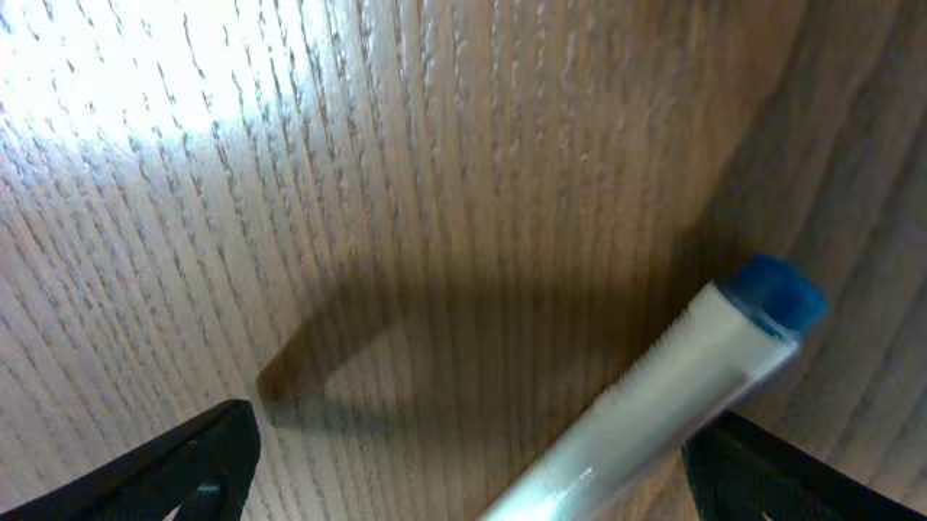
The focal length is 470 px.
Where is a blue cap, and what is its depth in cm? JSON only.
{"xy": [771, 291], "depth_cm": 7.6}
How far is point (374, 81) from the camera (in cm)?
7.0
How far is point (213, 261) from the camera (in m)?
0.084
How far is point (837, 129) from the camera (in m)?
0.071
